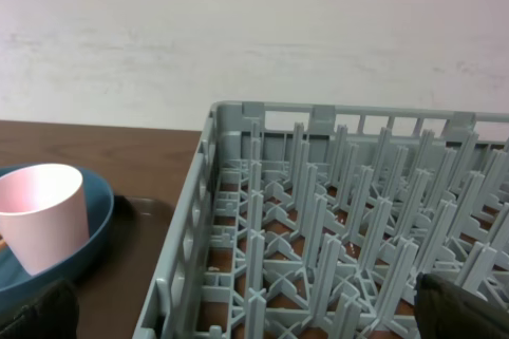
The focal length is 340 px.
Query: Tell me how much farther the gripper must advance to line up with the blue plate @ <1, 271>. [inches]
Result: 6.9 in.
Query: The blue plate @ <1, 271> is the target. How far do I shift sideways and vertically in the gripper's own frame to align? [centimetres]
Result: Left by 21.9 cm / down by 13.5 cm.
